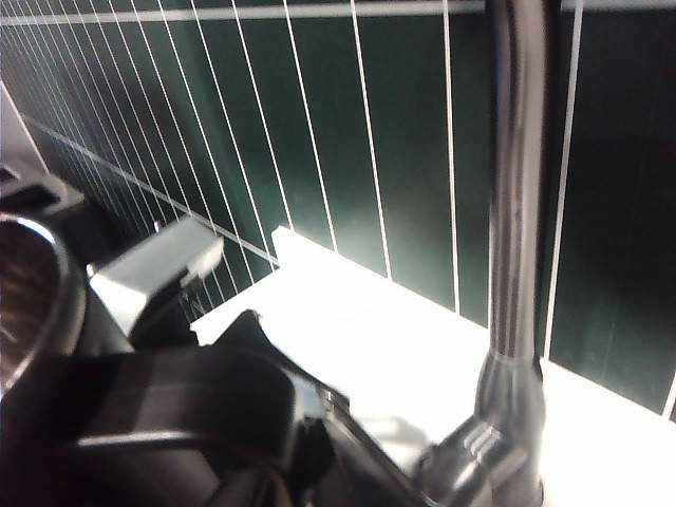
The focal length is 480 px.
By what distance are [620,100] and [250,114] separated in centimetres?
35.9

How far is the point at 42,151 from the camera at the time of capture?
1493 millimetres

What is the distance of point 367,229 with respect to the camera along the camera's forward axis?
441 millimetres

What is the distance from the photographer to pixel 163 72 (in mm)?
609

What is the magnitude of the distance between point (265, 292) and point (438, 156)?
31.0 centimetres

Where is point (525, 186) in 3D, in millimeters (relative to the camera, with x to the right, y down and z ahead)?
(72, -26, 190)

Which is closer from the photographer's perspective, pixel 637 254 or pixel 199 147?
pixel 637 254

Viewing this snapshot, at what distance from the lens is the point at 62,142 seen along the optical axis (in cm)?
122.5

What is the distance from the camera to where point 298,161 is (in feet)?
1.551

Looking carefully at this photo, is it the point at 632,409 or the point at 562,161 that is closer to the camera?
the point at 562,161

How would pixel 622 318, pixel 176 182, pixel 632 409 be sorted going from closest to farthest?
pixel 622 318 → pixel 632 409 → pixel 176 182

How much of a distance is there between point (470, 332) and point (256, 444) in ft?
1.107

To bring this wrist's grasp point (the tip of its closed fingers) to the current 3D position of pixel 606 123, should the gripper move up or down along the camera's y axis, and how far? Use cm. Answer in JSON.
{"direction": "up", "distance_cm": 10.0}

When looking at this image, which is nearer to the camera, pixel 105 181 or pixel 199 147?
pixel 199 147

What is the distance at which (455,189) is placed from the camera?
0.332 metres

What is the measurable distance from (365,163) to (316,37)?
0.335 feet

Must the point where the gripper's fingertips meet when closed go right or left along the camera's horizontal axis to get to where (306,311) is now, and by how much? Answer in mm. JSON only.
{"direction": "left", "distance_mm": 32}

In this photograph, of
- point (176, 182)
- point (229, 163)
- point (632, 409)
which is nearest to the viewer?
point (632, 409)

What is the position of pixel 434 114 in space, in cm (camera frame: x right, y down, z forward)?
(5.9, -9.0, 31.5)

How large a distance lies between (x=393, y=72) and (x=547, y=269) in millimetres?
165

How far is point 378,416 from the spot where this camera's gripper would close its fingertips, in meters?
0.323

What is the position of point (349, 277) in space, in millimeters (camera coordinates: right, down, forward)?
(5, 26, 487)

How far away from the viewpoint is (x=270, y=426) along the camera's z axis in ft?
0.265

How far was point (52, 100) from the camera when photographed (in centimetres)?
110.9

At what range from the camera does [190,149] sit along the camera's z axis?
66.5 centimetres

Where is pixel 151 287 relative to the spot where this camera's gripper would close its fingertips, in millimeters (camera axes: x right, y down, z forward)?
(-76, -21, 117)

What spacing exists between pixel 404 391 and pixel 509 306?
215 mm
